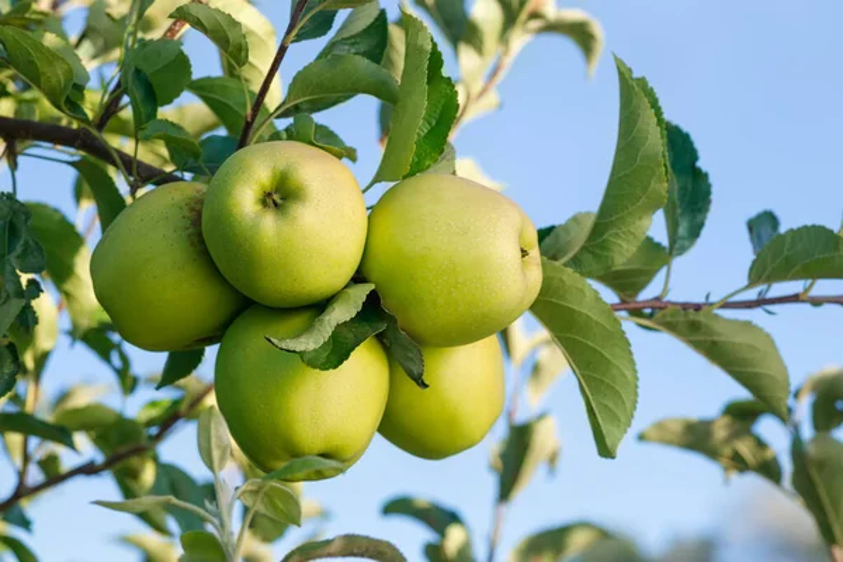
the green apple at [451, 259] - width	7.6 centimetres.
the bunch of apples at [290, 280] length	17.4 centimetres.
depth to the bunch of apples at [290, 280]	62.1 centimetres.
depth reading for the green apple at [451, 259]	63.3 centimetres.
